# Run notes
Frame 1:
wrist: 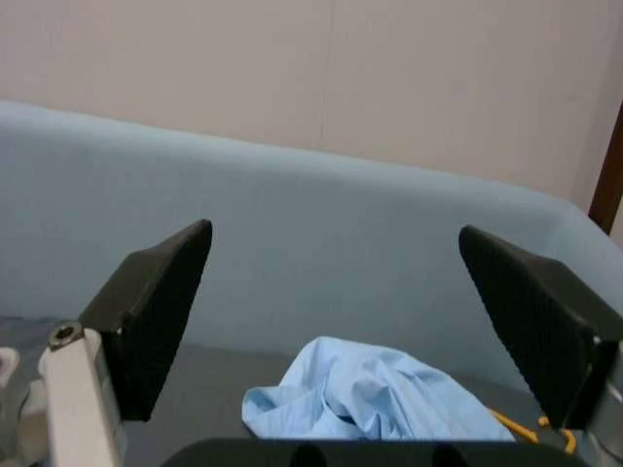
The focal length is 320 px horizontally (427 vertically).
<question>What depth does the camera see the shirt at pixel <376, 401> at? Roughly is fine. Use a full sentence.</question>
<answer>Along the camera's viewing axis, the shirt at pixel <376, 401> is 506 millimetres out.</answer>
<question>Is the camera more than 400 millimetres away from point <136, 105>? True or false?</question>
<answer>true</answer>
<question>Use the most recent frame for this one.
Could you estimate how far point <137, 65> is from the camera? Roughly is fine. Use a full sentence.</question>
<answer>Looking through the camera, point <137, 65> is about 800 millimetres away.</answer>
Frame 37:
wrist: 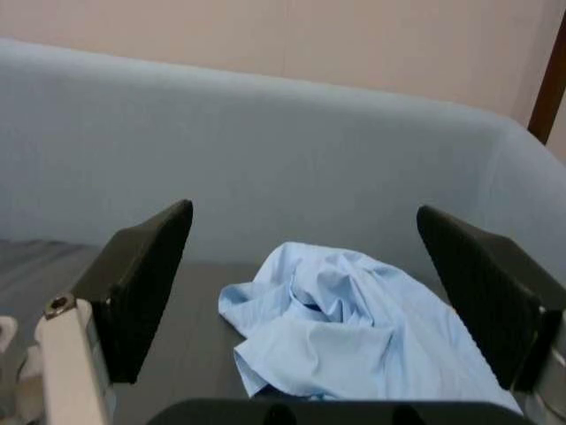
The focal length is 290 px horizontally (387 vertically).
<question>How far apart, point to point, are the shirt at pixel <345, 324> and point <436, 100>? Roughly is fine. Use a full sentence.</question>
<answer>The shirt at pixel <345, 324> and point <436, 100> are 680 millimetres apart.</answer>
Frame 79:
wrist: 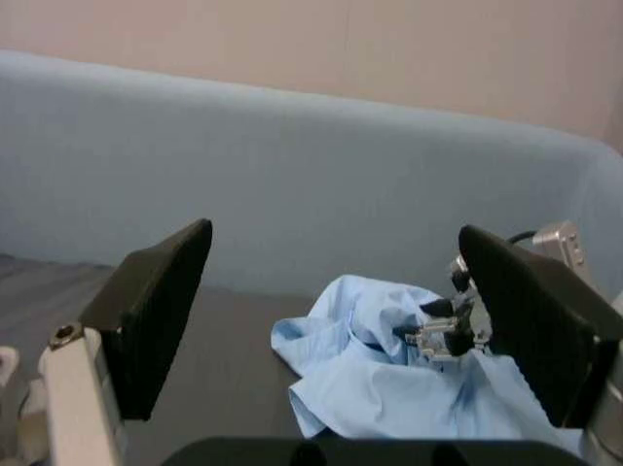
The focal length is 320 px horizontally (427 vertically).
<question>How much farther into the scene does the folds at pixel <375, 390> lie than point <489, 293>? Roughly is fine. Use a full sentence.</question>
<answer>The folds at pixel <375, 390> sit deeper in the scene than point <489, 293>, by 319 millimetres.</answer>
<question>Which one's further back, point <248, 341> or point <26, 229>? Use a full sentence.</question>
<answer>Of point <248, 341> and point <26, 229>, the more distant from the viewpoint is point <26, 229>.</answer>
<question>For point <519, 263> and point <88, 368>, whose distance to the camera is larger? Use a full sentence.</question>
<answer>Measured from the camera, the farther of point <519, 263> and point <88, 368> is point <519, 263>.</answer>
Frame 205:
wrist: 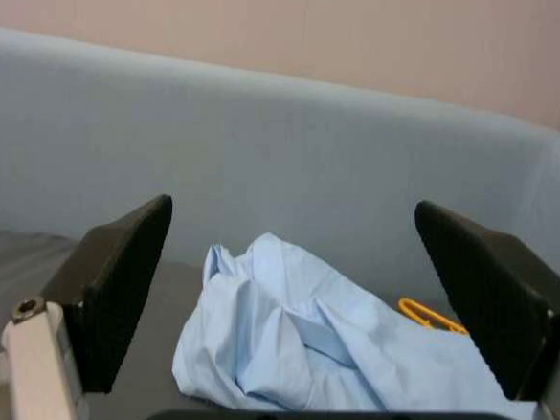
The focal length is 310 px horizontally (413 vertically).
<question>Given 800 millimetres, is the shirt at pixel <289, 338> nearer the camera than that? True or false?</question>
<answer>true</answer>
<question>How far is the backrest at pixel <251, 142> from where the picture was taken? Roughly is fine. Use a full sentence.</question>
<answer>The z-distance from the camera to the backrest at pixel <251, 142> is 747 millimetres.</answer>
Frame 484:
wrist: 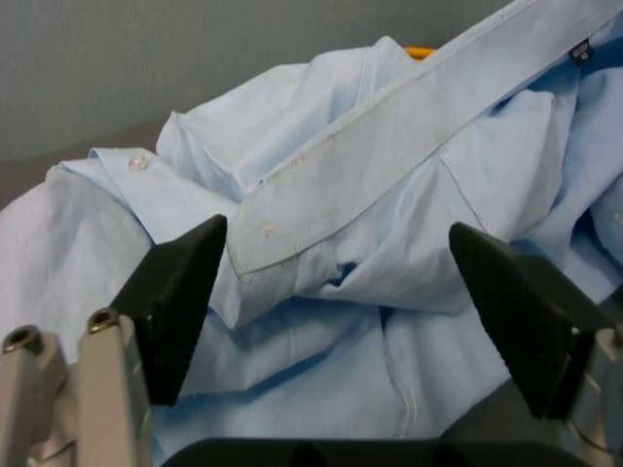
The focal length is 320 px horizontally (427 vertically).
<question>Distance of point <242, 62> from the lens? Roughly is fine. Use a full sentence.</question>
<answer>The range from the camera to point <242, 62> is 485 millimetres.</answer>
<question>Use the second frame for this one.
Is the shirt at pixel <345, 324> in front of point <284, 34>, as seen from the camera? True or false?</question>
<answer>true</answer>
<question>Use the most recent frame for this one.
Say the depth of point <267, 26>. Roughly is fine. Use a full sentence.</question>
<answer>The range from the camera to point <267, 26> is 479 millimetres.</answer>
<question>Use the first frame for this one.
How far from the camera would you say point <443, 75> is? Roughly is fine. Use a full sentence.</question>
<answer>The depth of point <443, 75> is 814 millimetres.</answer>
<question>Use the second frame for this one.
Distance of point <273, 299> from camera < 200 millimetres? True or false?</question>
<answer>false</answer>
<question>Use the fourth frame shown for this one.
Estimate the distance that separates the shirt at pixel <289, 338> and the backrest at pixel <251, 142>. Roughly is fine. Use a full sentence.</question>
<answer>The actual distance between the shirt at pixel <289, 338> and the backrest at pixel <251, 142> is close to 394 millimetres.</answer>
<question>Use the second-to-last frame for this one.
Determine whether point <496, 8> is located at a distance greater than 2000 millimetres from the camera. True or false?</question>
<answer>false</answer>
